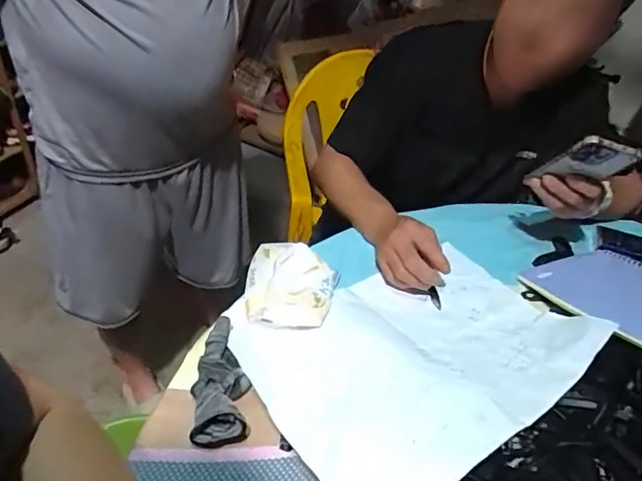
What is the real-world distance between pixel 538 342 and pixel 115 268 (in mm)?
745

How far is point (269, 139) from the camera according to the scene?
2.73 meters

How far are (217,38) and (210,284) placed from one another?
23.90 inches

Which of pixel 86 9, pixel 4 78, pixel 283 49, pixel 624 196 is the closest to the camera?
pixel 86 9

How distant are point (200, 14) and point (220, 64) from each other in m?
0.08

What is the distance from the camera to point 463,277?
772 millimetres

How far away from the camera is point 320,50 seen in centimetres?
229.7

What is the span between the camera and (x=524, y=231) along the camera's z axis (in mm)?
885

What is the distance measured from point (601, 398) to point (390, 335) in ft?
0.81

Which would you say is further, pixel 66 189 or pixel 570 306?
pixel 66 189

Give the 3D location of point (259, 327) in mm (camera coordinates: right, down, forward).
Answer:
(-80, 115, 650)

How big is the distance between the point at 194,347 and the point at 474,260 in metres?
0.47

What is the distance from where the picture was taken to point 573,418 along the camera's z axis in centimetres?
54.5

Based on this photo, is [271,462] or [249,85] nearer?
[271,462]

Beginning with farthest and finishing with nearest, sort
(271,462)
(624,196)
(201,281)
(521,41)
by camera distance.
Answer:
(201,281) → (624,196) → (521,41) → (271,462)

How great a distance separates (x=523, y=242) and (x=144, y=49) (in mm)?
678

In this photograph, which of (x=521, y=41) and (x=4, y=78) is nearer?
(x=521, y=41)

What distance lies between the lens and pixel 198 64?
2.628 feet

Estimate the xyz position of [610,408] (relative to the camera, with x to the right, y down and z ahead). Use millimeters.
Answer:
(316, 183, 541)

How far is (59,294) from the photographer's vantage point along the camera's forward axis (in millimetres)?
1036

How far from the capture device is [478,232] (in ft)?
2.89

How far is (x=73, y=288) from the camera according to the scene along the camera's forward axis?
101.3 centimetres

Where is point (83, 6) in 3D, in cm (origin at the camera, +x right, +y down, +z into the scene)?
(-33.1, -32.6, 69.1)
